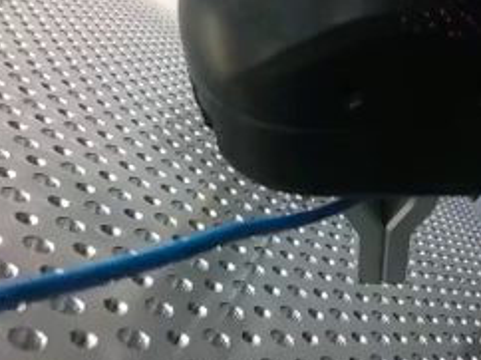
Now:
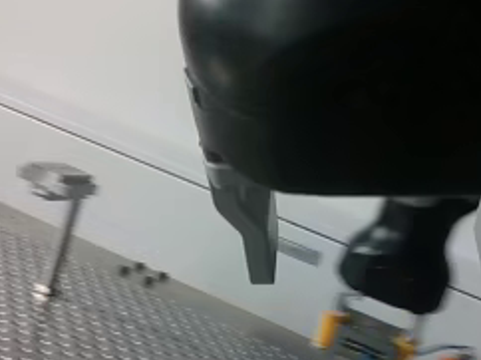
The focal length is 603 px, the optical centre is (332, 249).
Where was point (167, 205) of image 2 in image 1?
out of view
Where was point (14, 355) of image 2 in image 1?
out of view
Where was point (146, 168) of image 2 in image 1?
out of view
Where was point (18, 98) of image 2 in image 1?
out of view
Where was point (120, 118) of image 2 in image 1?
out of view
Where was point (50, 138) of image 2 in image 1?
out of view
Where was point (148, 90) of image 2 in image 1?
out of view
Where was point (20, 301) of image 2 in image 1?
out of view
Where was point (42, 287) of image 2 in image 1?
out of view
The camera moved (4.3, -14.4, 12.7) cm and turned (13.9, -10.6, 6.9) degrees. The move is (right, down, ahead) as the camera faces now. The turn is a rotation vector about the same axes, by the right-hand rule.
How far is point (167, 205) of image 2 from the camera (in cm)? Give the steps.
In image 1: out of view, so can't triangulate
Depth by eye ≈ 116.0 cm
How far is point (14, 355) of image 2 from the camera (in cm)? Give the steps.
In image 1: out of view, so can't triangulate
Depth by eye ≈ 42.1 cm
